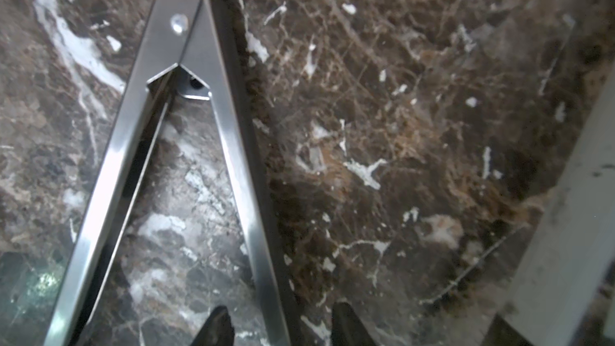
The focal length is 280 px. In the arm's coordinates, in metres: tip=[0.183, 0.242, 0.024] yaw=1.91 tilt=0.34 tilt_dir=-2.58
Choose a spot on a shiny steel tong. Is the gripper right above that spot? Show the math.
Shiny steel tong: at (188, 58)
Spot straight below the gripper: (283, 319)
Gap right in the picture: about -0.029 m
Gap up in the picture: about 0.080 m
Picture right, in the arm's axes = (cos(yaw), sin(yaw)) = (cos(1.91), sin(1.91)) = (-0.333, 0.943)
Picture up, in the arm's axes = (-sin(yaw), cos(yaw)) = (-0.943, -0.333)
Move = gap right * picture right + gap up * picture up = -0.029 * (-0.333, 0.943) + 0.080 * (-0.943, -0.333) = (-0.066, -0.054) m
Goal = tip + move = (0.183, 0.242) + (-0.066, -0.054) = (0.117, 0.188) m
Length of the move = sqrt((-0.066)^2 + (-0.054)^2) = 0.085 m
Lined up (within 0.02 m)? 0.085 >= 0.02, so no
